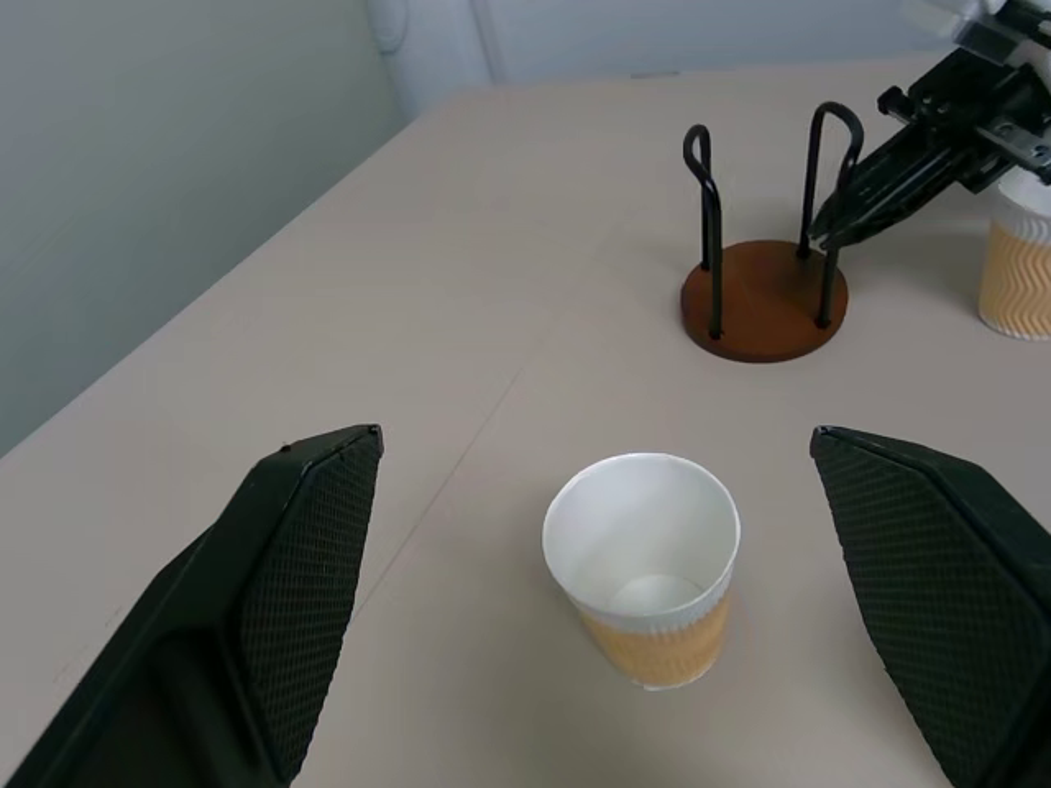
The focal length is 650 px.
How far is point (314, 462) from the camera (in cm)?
8.0
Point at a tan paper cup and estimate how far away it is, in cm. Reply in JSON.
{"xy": [644, 526], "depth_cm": 27.2}
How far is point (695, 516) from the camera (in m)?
0.257
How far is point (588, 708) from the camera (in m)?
0.279
